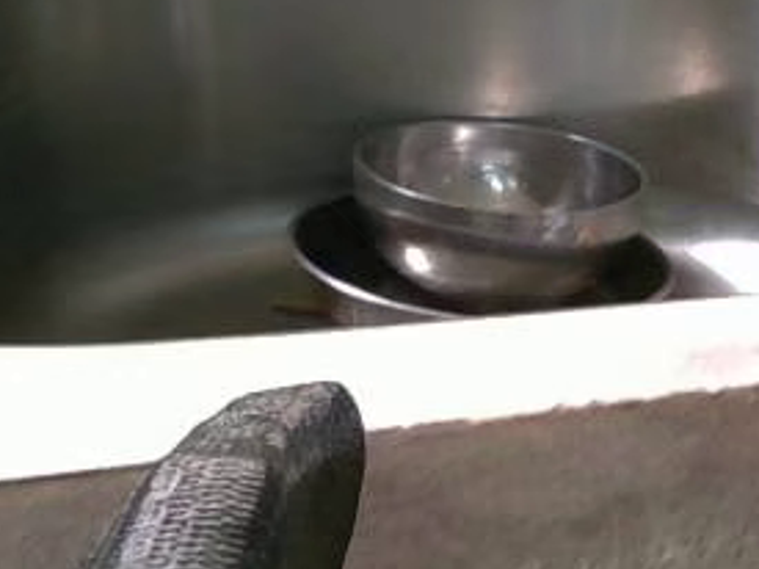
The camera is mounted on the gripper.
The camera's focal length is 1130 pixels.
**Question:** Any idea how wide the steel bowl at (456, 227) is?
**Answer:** Roughly 131 mm.

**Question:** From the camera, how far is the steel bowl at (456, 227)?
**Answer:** Roughly 511 mm.

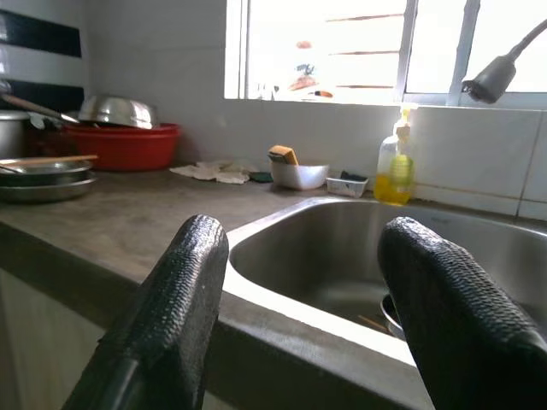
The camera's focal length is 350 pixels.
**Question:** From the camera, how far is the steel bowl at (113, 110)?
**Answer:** Roughly 840 mm.

